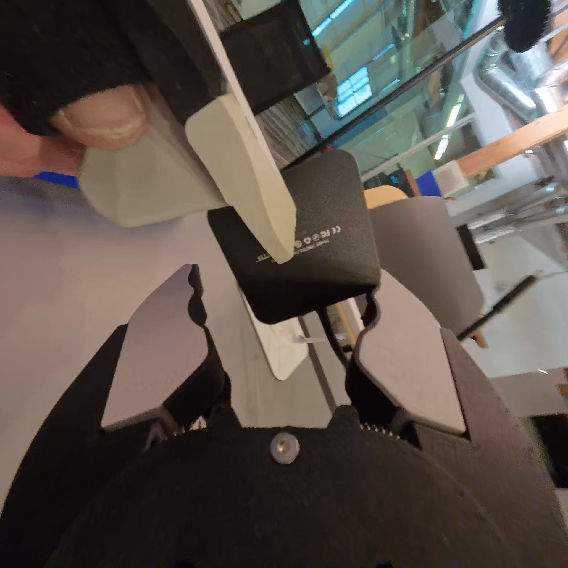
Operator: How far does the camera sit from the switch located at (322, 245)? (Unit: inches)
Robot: Roughly 3.9 inches
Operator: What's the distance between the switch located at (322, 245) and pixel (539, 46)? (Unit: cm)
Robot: Roughly 402.7 centimetres
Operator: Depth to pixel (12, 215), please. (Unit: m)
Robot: Roughly 0.212 metres
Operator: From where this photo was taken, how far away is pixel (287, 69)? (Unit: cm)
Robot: Roughly 107.1 centimetres
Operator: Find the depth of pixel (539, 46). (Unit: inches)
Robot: Roughly 91.1 inches
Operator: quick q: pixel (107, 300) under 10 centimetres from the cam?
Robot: No
